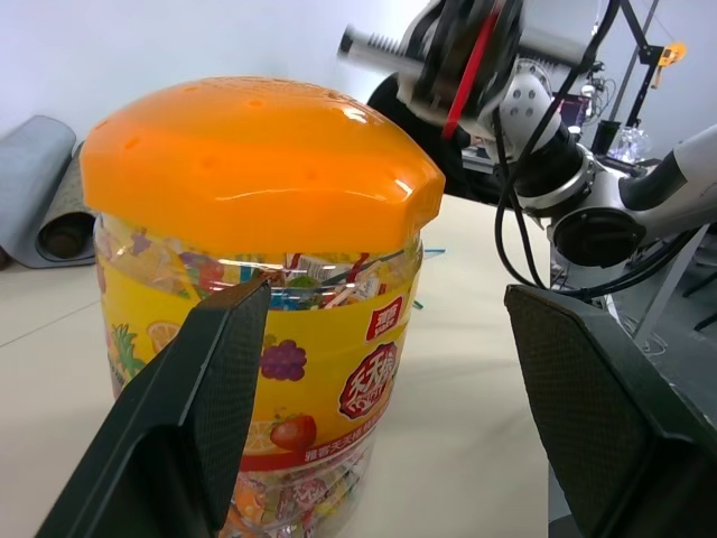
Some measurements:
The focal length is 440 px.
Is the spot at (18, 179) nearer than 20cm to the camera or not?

no

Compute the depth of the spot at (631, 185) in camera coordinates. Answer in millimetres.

About 334mm.

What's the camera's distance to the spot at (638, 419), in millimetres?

Somewhere near 59mm.

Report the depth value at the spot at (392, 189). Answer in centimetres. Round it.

Maybe 14cm.

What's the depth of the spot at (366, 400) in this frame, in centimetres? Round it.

19cm from the camera.

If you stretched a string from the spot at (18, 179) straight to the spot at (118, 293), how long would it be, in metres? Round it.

They're about 0.39m apart.

